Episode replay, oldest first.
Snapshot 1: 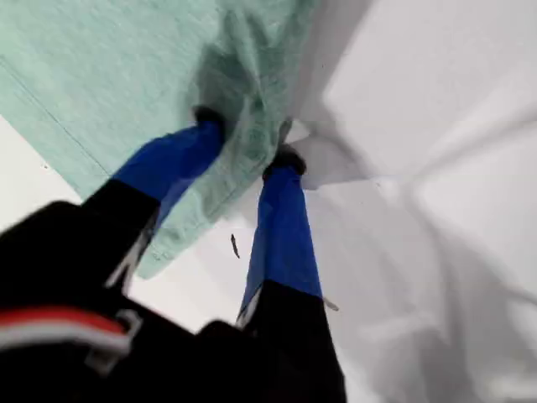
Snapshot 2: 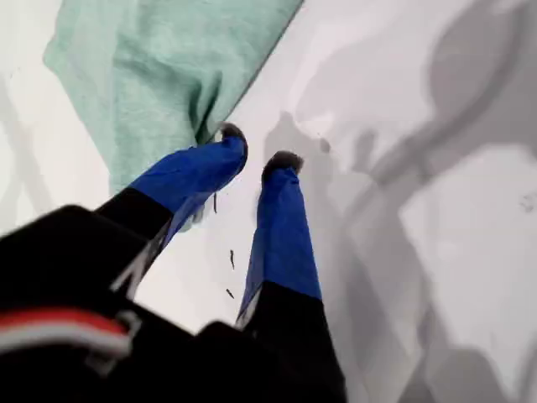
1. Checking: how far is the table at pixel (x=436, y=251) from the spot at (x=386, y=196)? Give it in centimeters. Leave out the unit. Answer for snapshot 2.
3.0
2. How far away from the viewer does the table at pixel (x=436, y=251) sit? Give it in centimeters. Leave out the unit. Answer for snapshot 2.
16.5
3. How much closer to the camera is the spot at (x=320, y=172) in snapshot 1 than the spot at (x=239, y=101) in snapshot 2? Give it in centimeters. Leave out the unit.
5.9
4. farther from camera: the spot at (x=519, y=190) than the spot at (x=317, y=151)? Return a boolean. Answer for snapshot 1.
False
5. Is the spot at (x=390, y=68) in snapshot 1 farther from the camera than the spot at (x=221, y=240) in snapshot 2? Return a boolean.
False
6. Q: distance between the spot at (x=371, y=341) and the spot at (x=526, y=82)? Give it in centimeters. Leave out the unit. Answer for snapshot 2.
12.0
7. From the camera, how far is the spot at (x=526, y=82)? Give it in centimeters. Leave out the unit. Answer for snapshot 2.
14.4
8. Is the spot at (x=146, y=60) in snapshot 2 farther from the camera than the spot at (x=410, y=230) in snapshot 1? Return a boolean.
True
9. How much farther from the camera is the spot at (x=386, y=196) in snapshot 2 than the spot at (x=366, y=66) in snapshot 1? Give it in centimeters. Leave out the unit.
3.8
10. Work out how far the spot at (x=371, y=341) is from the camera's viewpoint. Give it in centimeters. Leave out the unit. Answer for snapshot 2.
18.5
